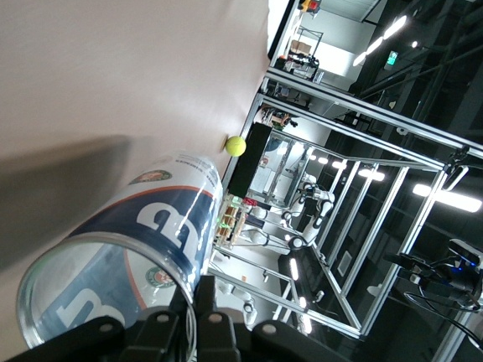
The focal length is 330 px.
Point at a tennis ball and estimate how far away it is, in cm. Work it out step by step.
Location: (236, 145)
Opposite edges: (231, 155), (240, 136)
Span in pixels = √((240 - 231)² + (155 - 136)²) = 21 px
Physical span ≈ 6.9 cm
Depth = focal length · physical span / span in pixels = 330 · 6.9 / 21 = 108.4 cm
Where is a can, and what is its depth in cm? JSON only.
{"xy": [120, 266], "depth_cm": 19.2}
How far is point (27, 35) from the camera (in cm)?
14.7
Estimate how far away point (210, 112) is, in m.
0.62
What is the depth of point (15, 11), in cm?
13.6
